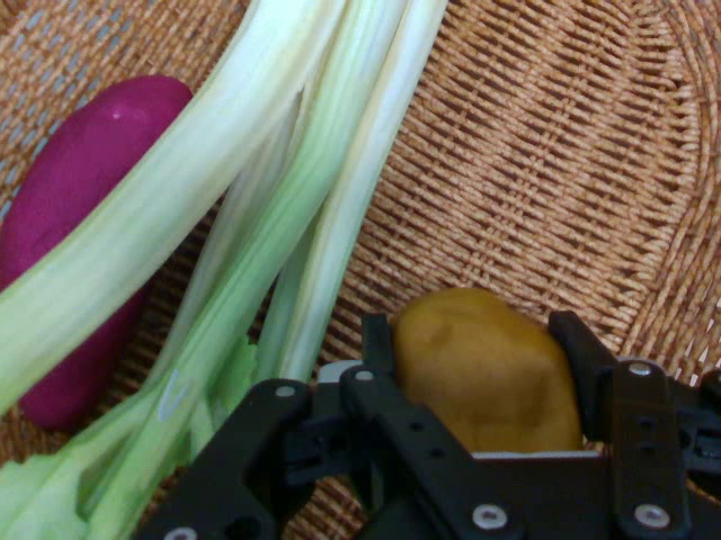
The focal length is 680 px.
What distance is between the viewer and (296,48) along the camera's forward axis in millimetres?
200

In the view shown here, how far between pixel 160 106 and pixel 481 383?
0.404 ft

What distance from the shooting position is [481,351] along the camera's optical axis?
166 millimetres

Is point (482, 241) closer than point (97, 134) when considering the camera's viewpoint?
No

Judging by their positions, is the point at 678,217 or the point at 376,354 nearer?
the point at 376,354

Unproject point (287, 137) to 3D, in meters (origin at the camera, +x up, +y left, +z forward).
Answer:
(0.040, 0.022, 0.204)

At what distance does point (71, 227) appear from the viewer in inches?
7.63

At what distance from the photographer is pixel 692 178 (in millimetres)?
238

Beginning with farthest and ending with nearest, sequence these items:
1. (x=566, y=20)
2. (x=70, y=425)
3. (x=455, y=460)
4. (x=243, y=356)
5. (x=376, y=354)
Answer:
1. (x=566, y=20)
2. (x=70, y=425)
3. (x=243, y=356)
4. (x=376, y=354)
5. (x=455, y=460)

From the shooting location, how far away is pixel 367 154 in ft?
0.703

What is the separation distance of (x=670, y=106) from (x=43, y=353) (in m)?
0.218

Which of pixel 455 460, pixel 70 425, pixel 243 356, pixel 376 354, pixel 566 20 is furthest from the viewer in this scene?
pixel 566 20

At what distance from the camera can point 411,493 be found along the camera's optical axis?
10.6 cm

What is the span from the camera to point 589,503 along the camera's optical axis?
0.347ft

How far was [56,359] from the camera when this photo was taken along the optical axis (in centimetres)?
16.1

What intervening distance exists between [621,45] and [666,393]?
0.536 feet

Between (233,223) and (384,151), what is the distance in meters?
0.054

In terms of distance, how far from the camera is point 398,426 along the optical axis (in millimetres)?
117

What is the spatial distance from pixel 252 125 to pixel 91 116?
0.162 ft

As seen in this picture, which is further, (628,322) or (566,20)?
(566,20)

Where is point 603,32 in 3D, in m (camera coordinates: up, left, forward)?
(0.087, -0.089, 0.252)

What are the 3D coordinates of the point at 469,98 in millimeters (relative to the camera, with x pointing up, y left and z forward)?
(62, -39, 247)

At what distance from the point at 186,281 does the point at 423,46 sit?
4.42 inches
